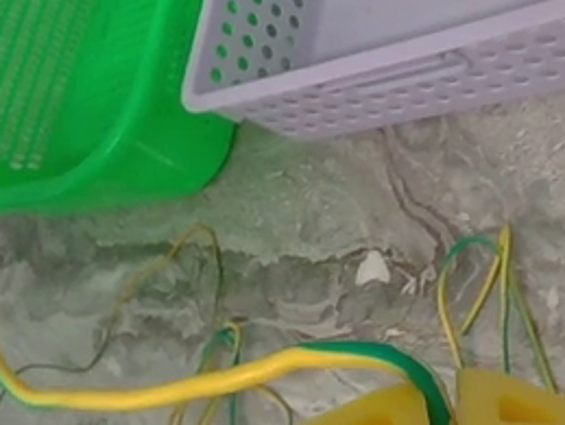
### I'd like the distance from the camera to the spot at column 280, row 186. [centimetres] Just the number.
50.9

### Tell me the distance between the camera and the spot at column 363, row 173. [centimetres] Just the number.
46.5

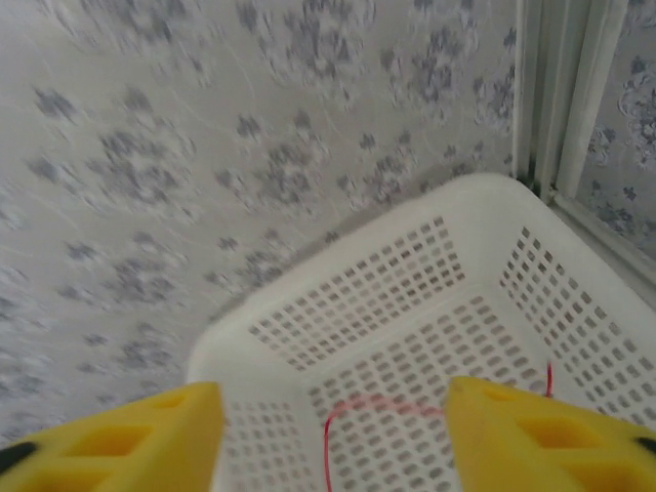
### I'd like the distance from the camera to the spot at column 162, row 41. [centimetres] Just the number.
16.8

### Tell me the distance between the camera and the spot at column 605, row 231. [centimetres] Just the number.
36.8

